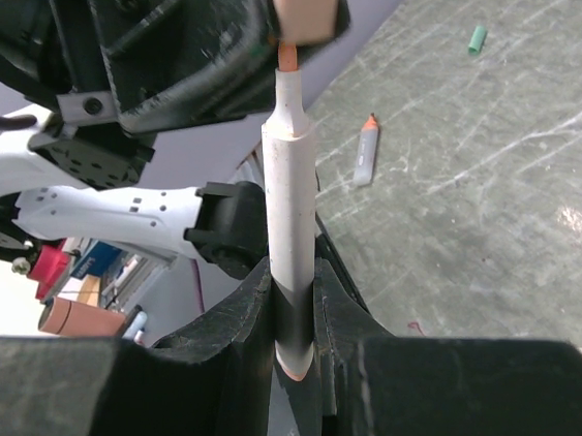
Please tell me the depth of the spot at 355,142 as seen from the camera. 0.530 m
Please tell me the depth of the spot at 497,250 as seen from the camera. 0.331 m
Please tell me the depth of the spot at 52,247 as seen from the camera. 1.240 m
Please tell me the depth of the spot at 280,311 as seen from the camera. 0.121 m
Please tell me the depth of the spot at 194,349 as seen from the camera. 0.068 m
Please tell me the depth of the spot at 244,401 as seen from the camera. 0.075 m
